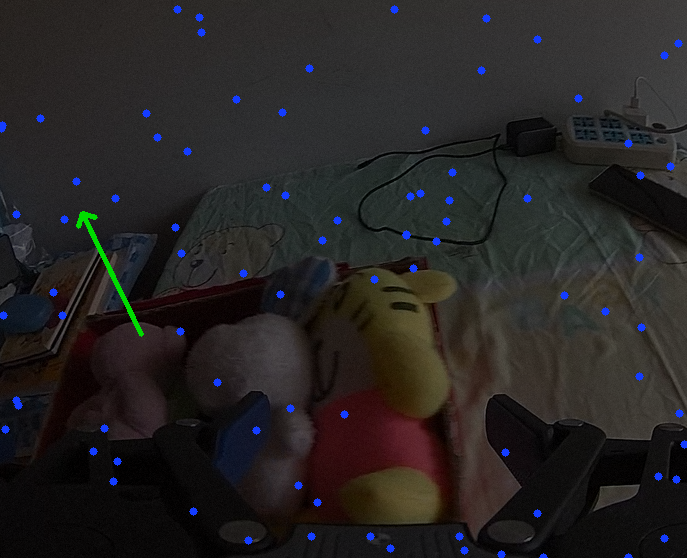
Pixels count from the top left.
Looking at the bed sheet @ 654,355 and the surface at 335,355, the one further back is the bed sheet @ 654,355.
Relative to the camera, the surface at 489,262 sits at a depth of 46.6 centimeters.
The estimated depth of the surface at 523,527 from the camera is 5.5 centimeters.
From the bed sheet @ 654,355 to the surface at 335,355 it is 28.9 centimeters.
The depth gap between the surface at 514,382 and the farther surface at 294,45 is 21.6 centimeters.
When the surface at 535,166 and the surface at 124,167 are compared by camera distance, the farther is the surface at 124,167.
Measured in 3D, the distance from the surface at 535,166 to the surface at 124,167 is 65.3 centimeters.
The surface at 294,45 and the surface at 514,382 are 50.9 centimeters apart.
